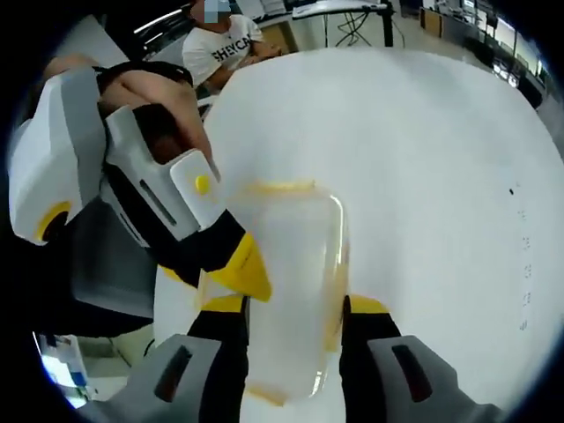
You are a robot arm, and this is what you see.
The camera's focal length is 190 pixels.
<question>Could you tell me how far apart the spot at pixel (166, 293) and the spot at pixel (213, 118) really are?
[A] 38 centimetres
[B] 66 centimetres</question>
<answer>A</answer>
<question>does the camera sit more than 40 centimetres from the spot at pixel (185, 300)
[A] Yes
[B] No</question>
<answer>B</answer>
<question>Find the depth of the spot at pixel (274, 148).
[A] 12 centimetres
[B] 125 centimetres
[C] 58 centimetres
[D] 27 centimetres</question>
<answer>D</answer>
